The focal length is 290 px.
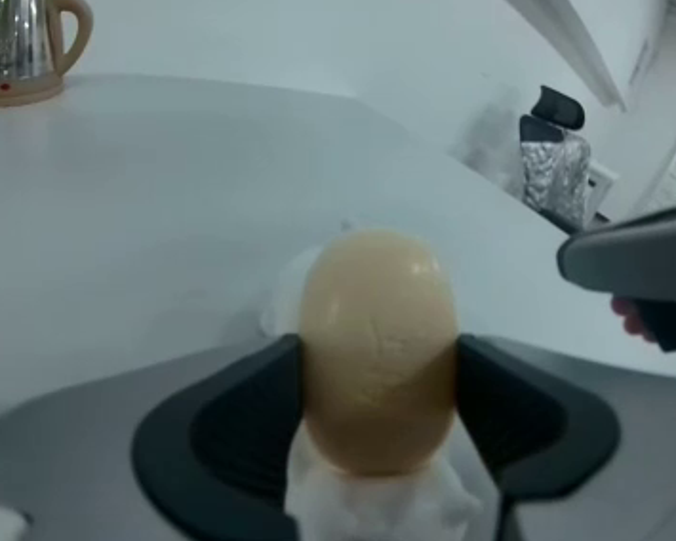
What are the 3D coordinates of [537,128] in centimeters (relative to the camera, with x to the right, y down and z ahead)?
(86.2, -57.9, 95.3)

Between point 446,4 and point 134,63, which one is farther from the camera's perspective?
point 446,4

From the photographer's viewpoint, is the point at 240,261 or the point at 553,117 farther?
the point at 553,117

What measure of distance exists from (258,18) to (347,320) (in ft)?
2.429

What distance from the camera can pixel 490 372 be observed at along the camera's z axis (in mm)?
74

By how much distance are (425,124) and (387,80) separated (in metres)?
0.290

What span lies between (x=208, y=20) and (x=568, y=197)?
4.784 ft

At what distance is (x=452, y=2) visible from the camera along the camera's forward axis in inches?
24.63

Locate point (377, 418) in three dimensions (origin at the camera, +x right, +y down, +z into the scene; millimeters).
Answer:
(12, 49, 93)

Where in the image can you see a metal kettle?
[29,40]

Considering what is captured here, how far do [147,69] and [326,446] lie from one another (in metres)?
0.755

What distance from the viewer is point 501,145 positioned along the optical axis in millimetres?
1355

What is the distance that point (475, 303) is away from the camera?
0.241 metres

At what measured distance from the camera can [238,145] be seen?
1.140 feet

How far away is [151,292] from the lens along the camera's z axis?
0.176m

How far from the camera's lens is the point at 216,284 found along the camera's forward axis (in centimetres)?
19.5

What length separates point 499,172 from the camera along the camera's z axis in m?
1.537

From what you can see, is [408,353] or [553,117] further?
[553,117]
